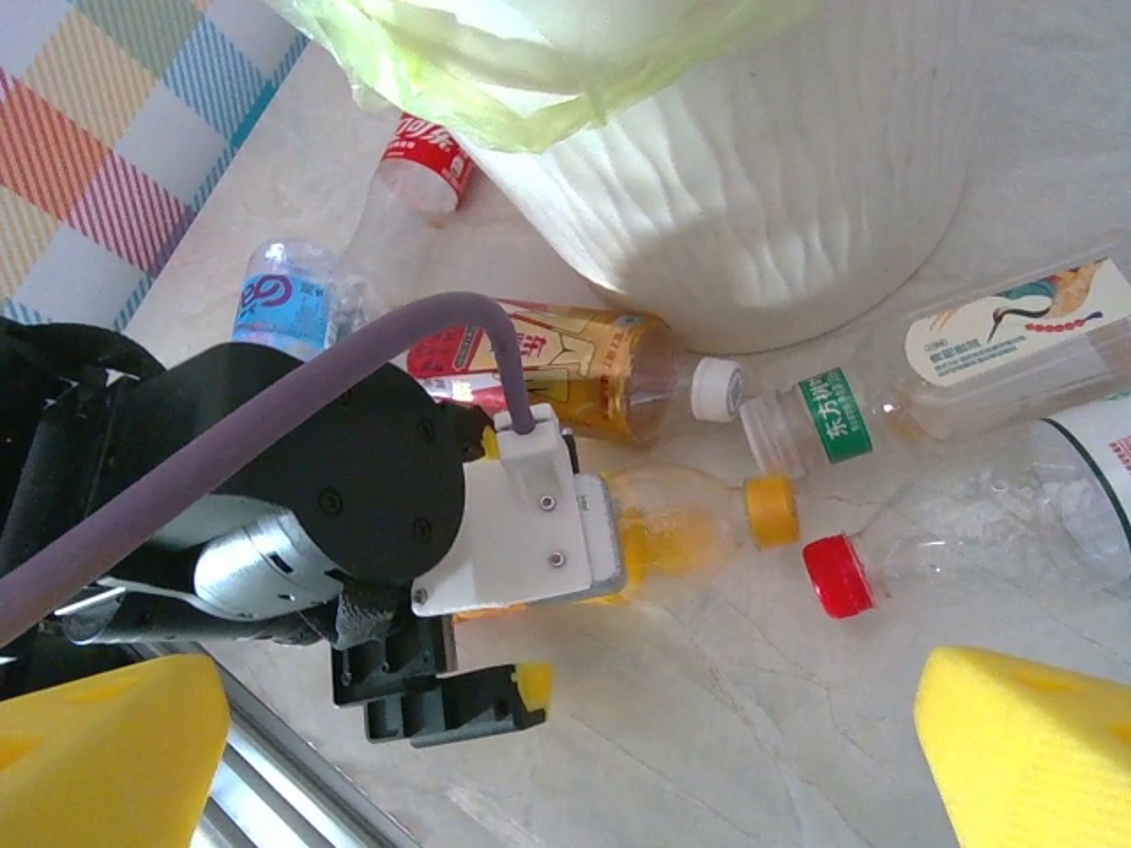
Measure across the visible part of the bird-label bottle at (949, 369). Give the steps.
Physical size ≈ 5.8 cm
Edges: (925, 306), (974, 435)
Apparent size = sqrt((974 - 925)^2 + (435 - 306)^2) = 138 px
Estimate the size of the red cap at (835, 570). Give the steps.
Physical size ≈ 3.1 cm
Edges: (822, 538), (853, 614)
Apparent size = sqrt((853 - 822)^2 + (614 - 538)^2) = 82 px
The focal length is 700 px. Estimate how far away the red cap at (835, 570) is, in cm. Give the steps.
Distance from the camera = focal length * physical size / apparent size = 700 * 3.1 / 82 = 26.5 cm
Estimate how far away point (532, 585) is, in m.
0.231
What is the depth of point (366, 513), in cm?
15.8
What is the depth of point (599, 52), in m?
0.187
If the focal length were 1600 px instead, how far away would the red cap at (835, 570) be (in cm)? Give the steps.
Distance from the camera = focal length * physical size / apparent size = 1600 * 3.1 / 82 = 60.5 cm
